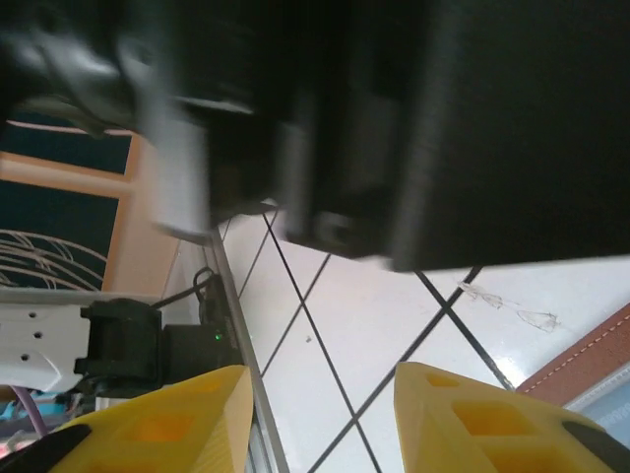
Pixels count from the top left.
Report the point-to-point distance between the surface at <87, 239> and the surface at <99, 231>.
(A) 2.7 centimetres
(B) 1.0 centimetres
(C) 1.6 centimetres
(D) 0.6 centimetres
(A) 2.7 centimetres
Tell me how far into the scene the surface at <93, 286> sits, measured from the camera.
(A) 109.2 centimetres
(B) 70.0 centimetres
(B) 70.0 centimetres
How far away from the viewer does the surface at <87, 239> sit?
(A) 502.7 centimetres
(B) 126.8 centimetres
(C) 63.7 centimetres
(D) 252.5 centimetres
(C) 63.7 centimetres
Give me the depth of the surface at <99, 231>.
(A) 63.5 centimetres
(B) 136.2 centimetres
(A) 63.5 centimetres
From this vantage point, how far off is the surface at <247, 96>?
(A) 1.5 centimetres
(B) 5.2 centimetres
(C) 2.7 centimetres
(B) 5.2 centimetres
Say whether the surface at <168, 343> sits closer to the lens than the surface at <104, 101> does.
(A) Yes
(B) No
(B) No
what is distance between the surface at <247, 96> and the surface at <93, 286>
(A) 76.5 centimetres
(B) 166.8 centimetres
(A) 76.5 centimetres
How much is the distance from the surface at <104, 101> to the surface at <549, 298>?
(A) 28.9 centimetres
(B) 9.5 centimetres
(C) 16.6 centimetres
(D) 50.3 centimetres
(C) 16.6 centimetres
